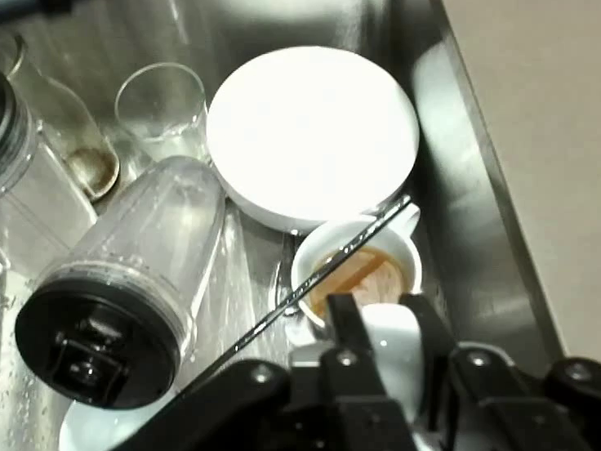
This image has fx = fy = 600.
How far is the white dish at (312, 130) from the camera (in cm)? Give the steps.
Actual span ≈ 15.8 cm
Opposite edges: (216, 166), (410, 102)
Apparent span = √((410 - 216)² + (166 - 102)²) = 204 px
Distance from the camera = focal length · actual span / apparent span = 600 · 15.8 / 204 = 46.5 cm
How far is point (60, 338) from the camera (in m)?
0.330
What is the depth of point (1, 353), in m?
0.480
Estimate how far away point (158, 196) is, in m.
0.422
